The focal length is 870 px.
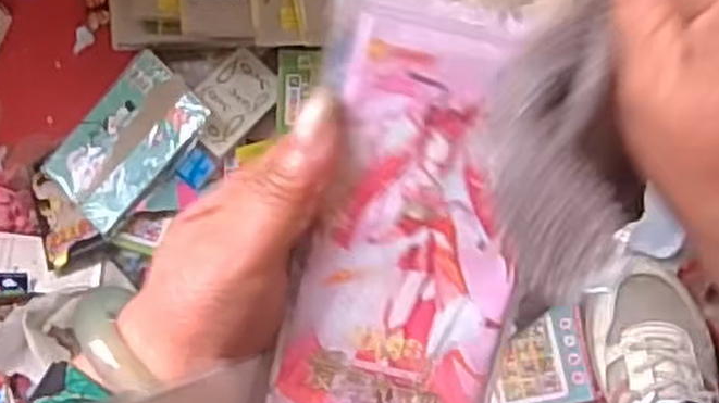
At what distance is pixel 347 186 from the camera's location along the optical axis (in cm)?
26.5

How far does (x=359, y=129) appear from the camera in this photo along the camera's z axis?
261 mm

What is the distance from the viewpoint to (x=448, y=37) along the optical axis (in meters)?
0.257

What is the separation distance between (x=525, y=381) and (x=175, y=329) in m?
0.550

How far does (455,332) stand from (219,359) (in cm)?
7.5

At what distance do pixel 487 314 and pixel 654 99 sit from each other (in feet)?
0.257

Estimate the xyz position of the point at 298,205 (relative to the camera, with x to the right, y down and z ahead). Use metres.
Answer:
(-0.018, 0.002, 0.254)

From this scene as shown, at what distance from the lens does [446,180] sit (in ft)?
0.869

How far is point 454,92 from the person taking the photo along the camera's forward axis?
0.854 ft

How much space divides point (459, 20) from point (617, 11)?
47 mm

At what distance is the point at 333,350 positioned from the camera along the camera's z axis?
0.276m

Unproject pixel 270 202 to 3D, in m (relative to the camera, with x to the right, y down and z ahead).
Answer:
(-0.027, 0.001, 0.254)

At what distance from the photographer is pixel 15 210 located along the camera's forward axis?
2.493ft

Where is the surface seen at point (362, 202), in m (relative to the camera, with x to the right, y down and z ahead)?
(0.000, 0.001, 0.266)

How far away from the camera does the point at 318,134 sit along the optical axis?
255 millimetres

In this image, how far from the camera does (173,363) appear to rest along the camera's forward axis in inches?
10.20

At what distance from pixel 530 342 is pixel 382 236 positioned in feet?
1.703

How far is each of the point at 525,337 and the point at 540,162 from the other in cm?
54.4
